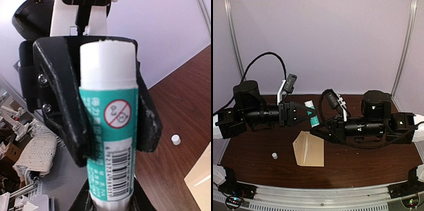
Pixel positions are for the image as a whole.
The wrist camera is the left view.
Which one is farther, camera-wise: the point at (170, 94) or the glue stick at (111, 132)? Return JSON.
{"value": "point at (170, 94)"}
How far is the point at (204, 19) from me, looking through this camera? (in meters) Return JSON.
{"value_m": 0.583}
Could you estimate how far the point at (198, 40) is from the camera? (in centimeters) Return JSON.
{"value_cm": 64.8}
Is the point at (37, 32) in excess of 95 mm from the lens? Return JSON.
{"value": true}
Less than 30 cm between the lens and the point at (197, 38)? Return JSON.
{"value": false}
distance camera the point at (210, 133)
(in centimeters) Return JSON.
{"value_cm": 35.0}
